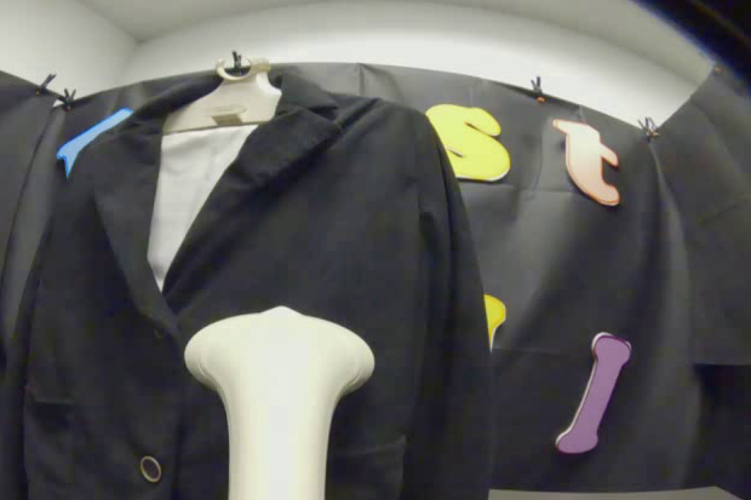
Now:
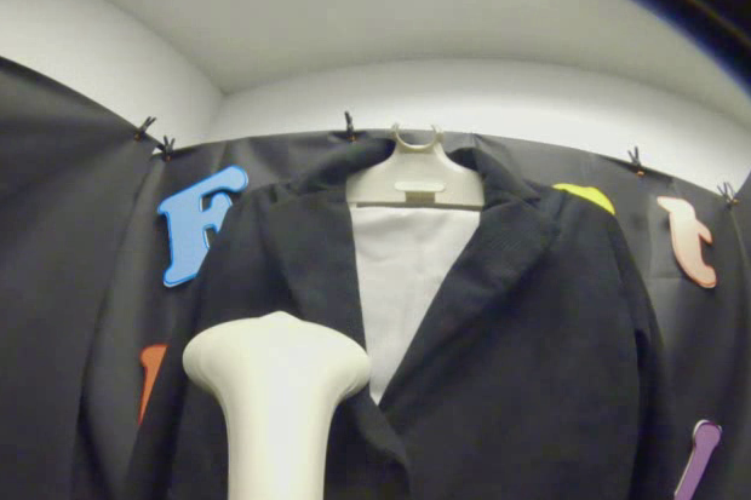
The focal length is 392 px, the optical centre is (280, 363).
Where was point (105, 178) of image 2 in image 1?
[9, 135]
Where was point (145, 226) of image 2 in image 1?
[46, 172]
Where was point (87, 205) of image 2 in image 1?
out of view
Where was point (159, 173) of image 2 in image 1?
[59, 123]
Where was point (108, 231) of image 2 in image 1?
[12, 183]
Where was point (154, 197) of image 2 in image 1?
[53, 145]
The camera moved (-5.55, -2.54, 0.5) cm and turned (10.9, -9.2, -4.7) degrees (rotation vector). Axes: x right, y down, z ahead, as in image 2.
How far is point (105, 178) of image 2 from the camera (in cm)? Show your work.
In image 1: (9, 135)
Lens distortion: too large to triangulate
Depth ≈ 70.8 cm
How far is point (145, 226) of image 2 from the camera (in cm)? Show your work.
In image 1: (46, 172)
Lens distortion: too large to triangulate
Depth ≈ 79.1 cm
